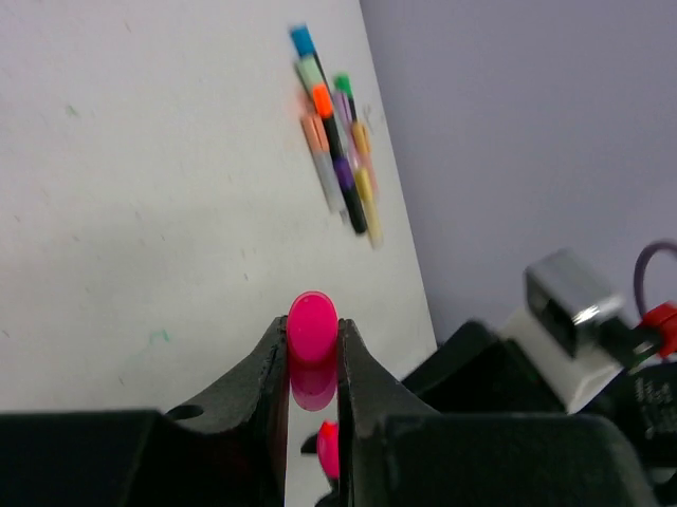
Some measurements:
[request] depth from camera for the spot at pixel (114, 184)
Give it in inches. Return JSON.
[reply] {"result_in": 10.2}
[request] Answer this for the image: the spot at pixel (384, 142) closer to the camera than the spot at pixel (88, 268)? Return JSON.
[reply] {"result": false}
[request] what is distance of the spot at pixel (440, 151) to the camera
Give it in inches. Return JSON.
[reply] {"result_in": 30.0}
